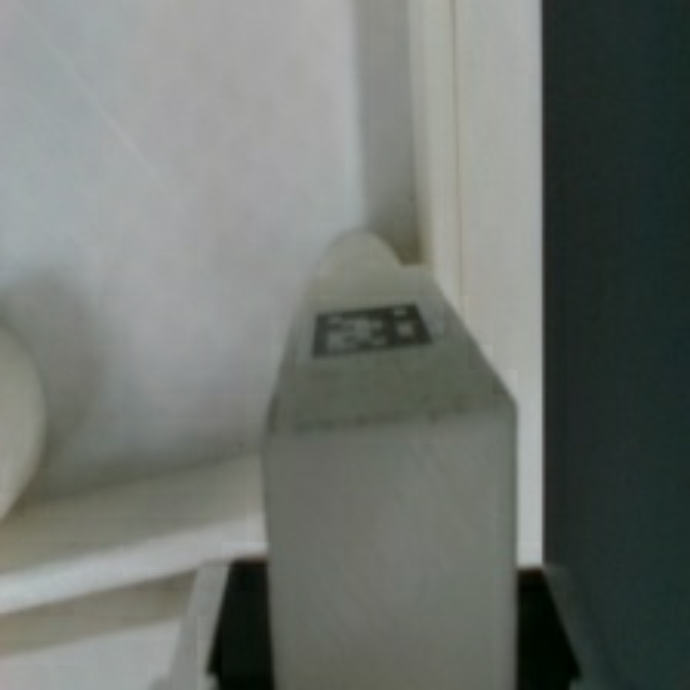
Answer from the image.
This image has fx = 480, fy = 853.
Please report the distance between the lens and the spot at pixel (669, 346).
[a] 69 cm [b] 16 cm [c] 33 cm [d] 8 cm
b
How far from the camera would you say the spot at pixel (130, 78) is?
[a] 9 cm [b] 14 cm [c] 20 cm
b
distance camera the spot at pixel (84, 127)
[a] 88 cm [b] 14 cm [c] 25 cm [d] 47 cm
b
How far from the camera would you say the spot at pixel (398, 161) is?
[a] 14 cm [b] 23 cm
a
